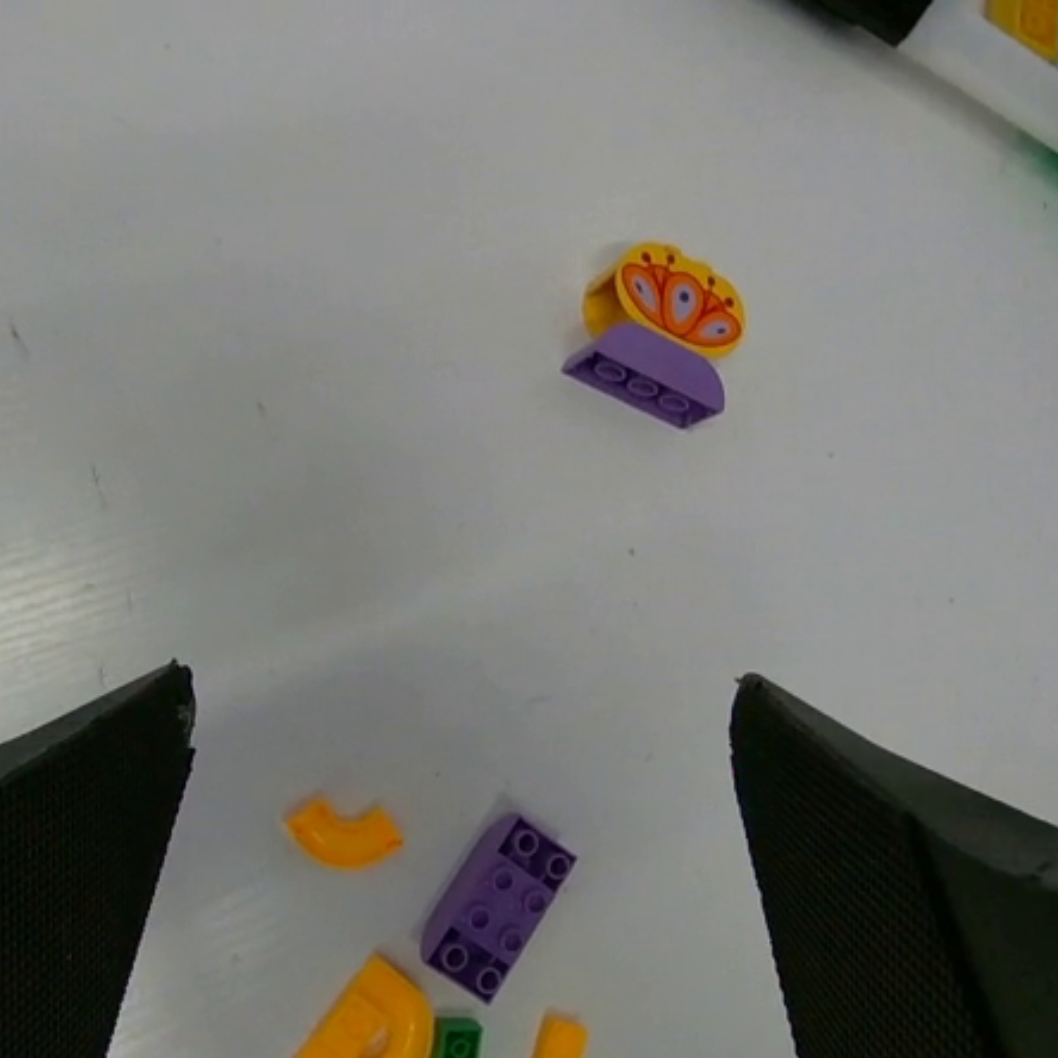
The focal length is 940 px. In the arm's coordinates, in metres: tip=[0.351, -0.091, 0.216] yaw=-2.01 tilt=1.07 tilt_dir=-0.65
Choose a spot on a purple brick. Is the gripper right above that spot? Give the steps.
Purple brick: at (494, 904)
Spot straight below the gripper: (283, 704)
Offset right in the image ≈ 0.078 m
Offset up in the image ≈ -0.073 m
Image right, in the arm's axes = (cos(yaw), sin(yaw)) = (cos(-2.01), sin(-2.01)) = (-0.425, -0.905)
Image up, in the arm's axes = (-sin(yaw), cos(yaw)) = (0.905, -0.425)
Move = offset right × image right + offset up × image up = 0.078 × (-0.425, -0.905) + (-0.073) × (0.905, -0.425) = (-0.099, -0.040) m
Target = tip + move = (0.351, -0.091) + (-0.099, -0.040) = (0.252, -0.131) m
Distance to move = √((-0.099)² + (-0.040)²) = 0.107 m
Lined up (within 0.02 m)? 0.107 ≥ 0.02, so no
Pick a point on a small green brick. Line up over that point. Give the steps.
Small green brick: at (458, 1035)
Spot straight below the gripper: (283, 704)
Offset right in the image ≈ 0.069 m
Offset up in the image ≈ -0.122 m
Image right, in the arm's axes = (cos(yaw), sin(yaw)) = (cos(-2.01), sin(-2.01)) = (-0.425, -0.905)
Image up, in the arm's axes = (-sin(yaw), cos(yaw)) = (0.905, -0.425)
Move = offset right × image right + offset up × image up = 0.069 × (-0.425, -0.905) + (-0.122) × (0.905, -0.425) = (-0.140, -0.011) m
Target = tip + move = (0.351, -0.091) + (-0.140, -0.011) = (0.211, -0.102) m
Distance to move = √((-0.140)² + (-0.011)²) = 0.140 m
Lined up before moving (within 0.02 m)? 0.140 ≥ 0.02, so no
